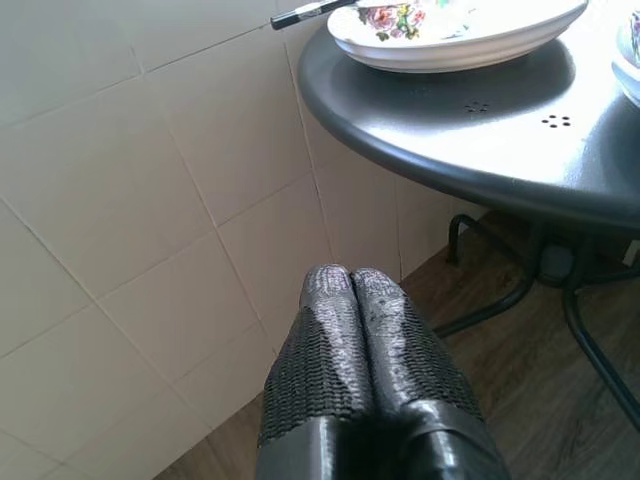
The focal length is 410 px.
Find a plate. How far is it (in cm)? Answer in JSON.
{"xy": [452, 40], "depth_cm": 27.4}
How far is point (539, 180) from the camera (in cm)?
20.7
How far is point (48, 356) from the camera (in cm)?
52.9
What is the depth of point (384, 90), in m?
0.32
